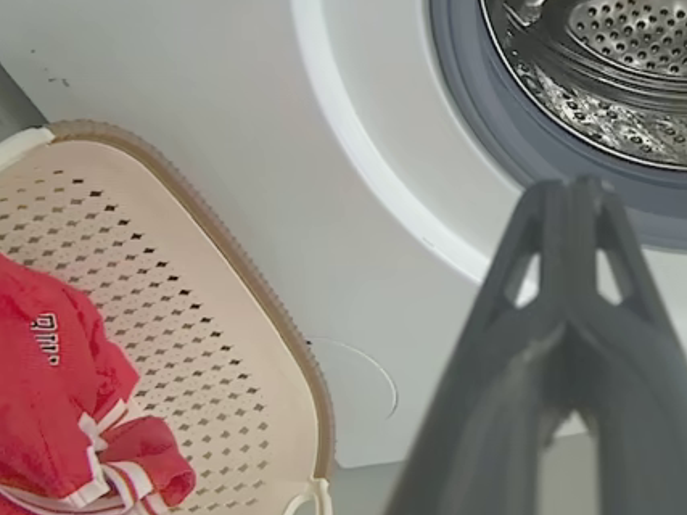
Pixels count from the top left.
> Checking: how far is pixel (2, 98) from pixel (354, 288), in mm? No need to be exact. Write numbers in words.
Two hundred seventy-nine millimetres
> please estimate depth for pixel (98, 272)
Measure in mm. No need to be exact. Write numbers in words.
Six hundred twelve millimetres
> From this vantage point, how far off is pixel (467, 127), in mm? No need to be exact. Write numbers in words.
Five hundred twenty-eight millimetres
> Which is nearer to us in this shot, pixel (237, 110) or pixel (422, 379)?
Pixel (237, 110)
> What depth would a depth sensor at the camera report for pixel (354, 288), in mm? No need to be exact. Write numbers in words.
Six hundred thirty-five millimetres
